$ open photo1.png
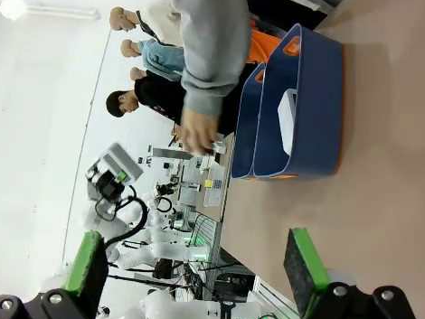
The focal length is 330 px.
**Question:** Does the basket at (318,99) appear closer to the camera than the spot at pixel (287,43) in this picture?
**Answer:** Yep.

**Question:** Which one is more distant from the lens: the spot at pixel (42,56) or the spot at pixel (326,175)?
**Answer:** Checking the spot at pixel (42,56) against the spot at pixel (326,175), the farther from the camera turns out to be the spot at pixel (42,56).

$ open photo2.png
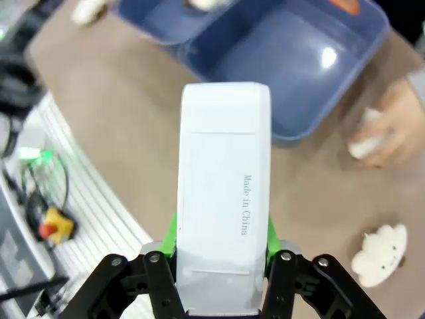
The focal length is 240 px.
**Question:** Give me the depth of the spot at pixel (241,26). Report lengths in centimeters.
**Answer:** The image puts the spot at pixel (241,26) at a depth of 35.9cm.

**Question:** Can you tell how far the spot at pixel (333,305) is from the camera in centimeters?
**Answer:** The spot at pixel (333,305) is at a depth of 8.1cm.

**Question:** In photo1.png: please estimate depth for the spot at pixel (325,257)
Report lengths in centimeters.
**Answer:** The distance between the lens and the spot at pixel (325,257) is 52.2cm.

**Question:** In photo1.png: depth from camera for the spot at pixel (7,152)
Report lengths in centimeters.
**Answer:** The distance from the camera to the spot at pixel (7,152) is 410.8cm.

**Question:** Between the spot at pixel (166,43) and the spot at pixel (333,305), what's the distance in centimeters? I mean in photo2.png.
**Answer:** From the spot at pixel (166,43) to the spot at pixel (333,305) it is 35.6cm.

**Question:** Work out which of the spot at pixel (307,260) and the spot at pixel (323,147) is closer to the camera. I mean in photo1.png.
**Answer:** Comparing the spot at pixel (307,260) and the spot at pixel (323,147), the smaller distance from the camera belongs to the spot at pixel (307,260).

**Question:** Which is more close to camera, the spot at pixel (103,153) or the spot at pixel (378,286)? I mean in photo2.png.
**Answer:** Out of the spot at pixel (103,153) and the spot at pixel (378,286), closest to the camera is the spot at pixel (378,286).

